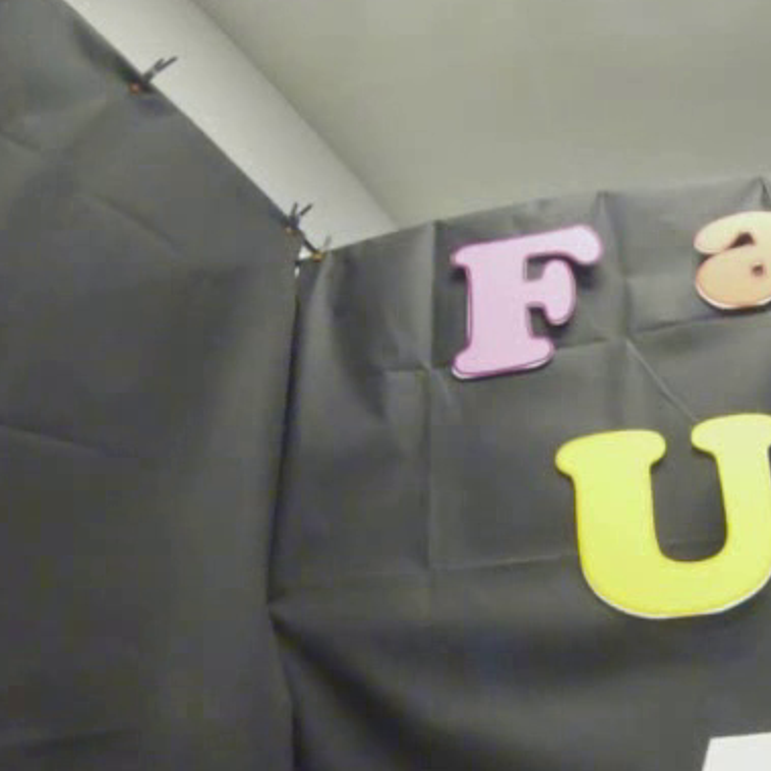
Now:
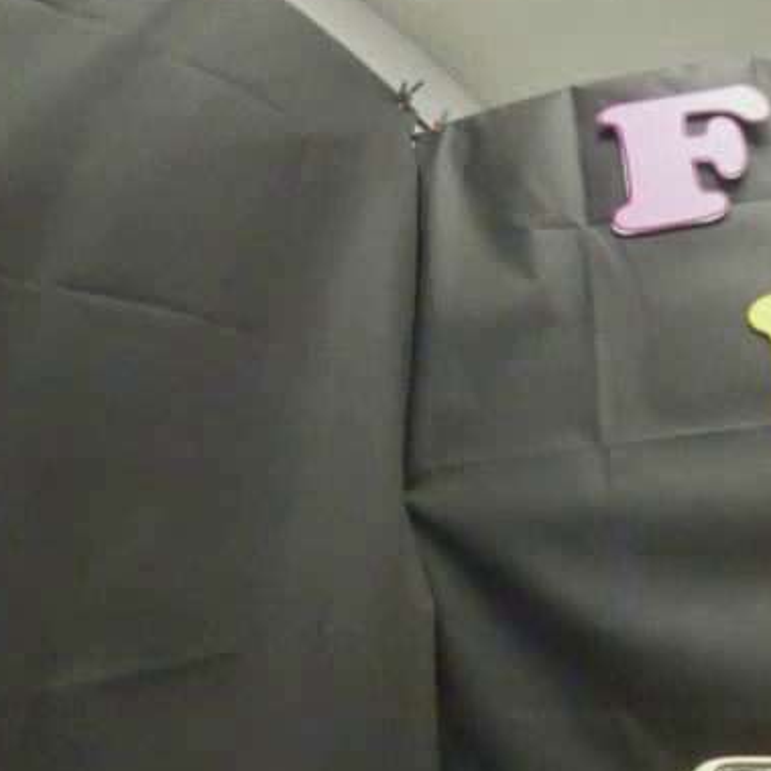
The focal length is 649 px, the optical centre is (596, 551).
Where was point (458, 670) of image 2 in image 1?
[313, 753]
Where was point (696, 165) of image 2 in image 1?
[529, 310]
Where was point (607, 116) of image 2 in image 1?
[460, 257]
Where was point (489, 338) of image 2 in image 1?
[343, 472]
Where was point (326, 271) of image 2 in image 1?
[209, 409]
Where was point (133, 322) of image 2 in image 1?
[54, 460]
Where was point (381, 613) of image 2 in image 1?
[247, 704]
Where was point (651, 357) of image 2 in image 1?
[473, 492]
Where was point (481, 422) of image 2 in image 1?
[332, 544]
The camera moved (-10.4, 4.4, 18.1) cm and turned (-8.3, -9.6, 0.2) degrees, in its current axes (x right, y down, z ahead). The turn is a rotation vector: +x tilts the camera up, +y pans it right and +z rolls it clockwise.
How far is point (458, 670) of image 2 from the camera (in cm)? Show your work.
In image 1: (313, 753)
Lens distortion: too large to triangulate
Estimated depth ≈ 87.5 cm
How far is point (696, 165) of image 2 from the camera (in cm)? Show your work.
In image 1: (529, 310)
Lens distortion: too large to triangulate
Estimated depth ≈ 88.9 cm
